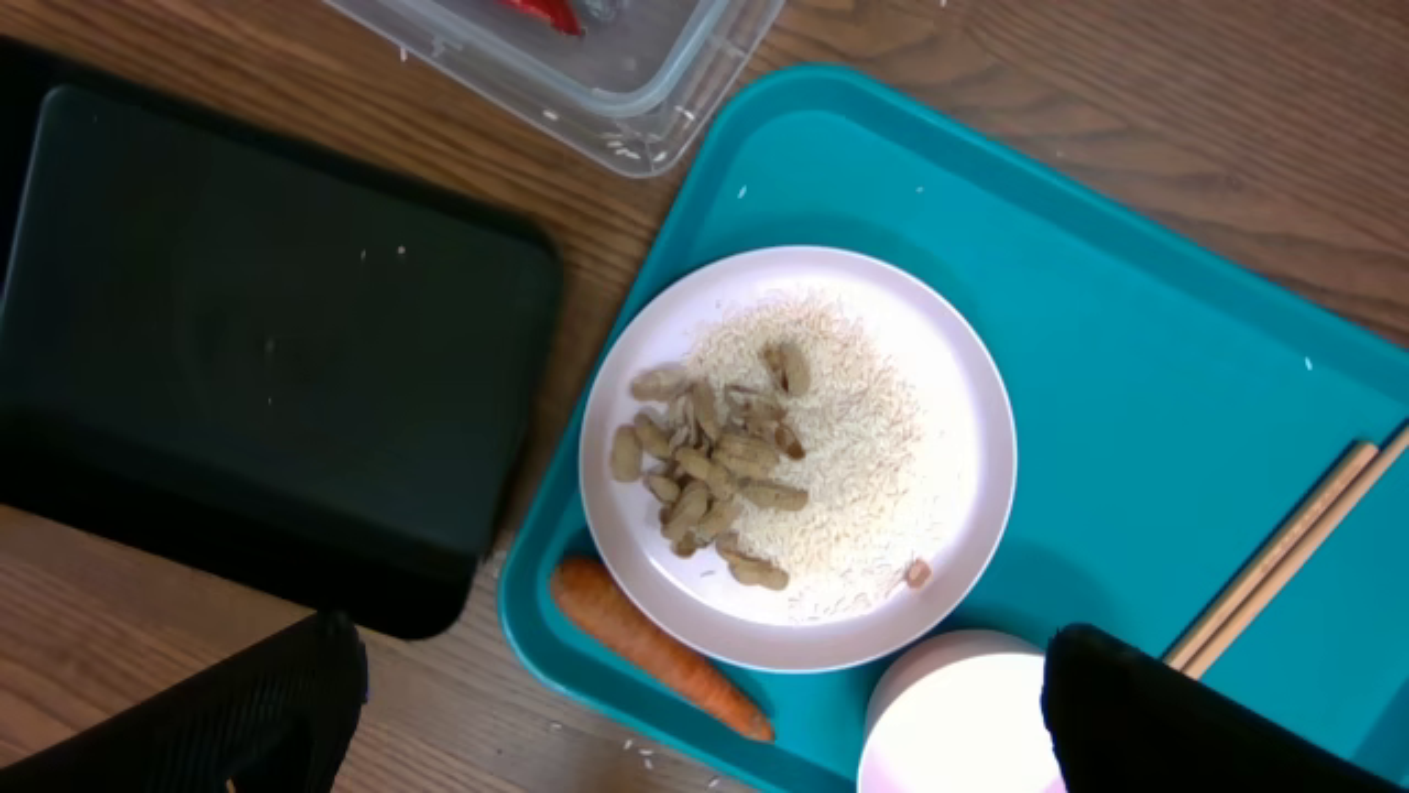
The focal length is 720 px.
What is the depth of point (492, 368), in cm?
32.3
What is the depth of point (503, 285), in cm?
31.9
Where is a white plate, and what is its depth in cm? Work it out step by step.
Location: (721, 615)
Edge pixels: (580, 459), (1016, 459)
Size in the image = 1016 - 580 = 436 px
Actual size ≈ 18.7 cm
Distance = focal length * actual size / size in the image = 720 * 18.7 / 436 = 30.9 cm
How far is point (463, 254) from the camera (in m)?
0.317
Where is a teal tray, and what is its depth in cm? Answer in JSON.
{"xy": [1196, 388], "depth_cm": 31.4}
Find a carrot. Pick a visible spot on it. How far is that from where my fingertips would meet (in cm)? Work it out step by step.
Where the fingertips would meet: pixel (698, 652), depth ≈ 9.5 cm
Carrot: pixel (588, 598), depth ≈ 31.2 cm
Ahead = object depth - fingertip depth = 31.2 - 9.5 = 21.7 cm
Right of the fingertips ≈ -5.0 cm
Down from the fingertips ≈ 5.3 cm
Total distance = sqrt(ahead^2 + right^2 + down^2) = sqrt(21.7^2 + (-5.0)^2 + 5.3^2) = 22.9 cm
